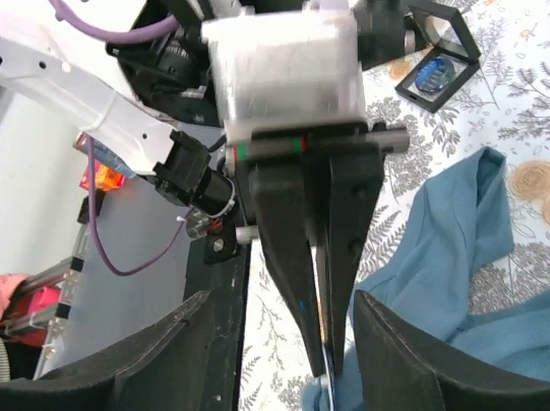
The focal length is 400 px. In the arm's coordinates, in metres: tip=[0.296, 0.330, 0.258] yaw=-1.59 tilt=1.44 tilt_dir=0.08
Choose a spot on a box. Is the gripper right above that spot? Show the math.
Box: at (451, 61)
Spot straight below the gripper: (466, 398)
Offset right in the image ≈ 0.067 m (measured in the arm's xy plane; from this camera angle, the point appears left of the landing spot)
Offset up in the image ≈ 0.350 m
Image right, in the arm's axes = (cos(yaw), sin(yaw)) = (cos(-1.59), sin(-1.59)) = (-0.019, -1.000)
Image up, in the arm's axes = (-sin(yaw), cos(yaw)) = (1.000, -0.019)
Move = offset right × image right + offset up × image up = 0.067 × (-0.019, -1.000) + 0.350 × (1.000, -0.019) = (0.349, -0.074) m
Target = tip + move = (0.296, 0.330) + (0.349, -0.074) = (0.645, 0.256) m
Distance to move = √(0.349² + (-0.074)²) = 0.357 m
Lined up (within 0.02 m)? 0.357 ≥ 0.02, so no
